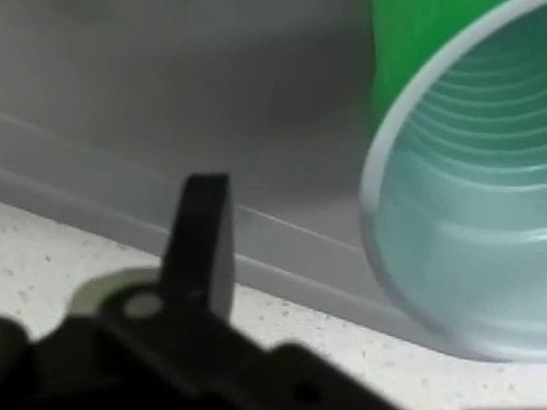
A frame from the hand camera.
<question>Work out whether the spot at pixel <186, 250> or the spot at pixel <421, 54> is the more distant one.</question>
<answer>The spot at pixel <421, 54></answer>
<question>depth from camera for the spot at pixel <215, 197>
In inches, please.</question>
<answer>5.8 in</answer>
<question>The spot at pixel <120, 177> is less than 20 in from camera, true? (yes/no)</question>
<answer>Yes</answer>
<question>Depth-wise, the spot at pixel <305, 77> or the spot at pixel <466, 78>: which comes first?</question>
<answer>The spot at pixel <466, 78></answer>
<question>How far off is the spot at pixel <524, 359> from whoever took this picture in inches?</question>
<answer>7.8 in</answer>
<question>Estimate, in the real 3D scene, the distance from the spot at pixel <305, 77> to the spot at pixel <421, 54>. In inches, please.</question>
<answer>5.5 in</answer>
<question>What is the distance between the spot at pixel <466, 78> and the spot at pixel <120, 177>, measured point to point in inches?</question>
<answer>4.7 in</answer>
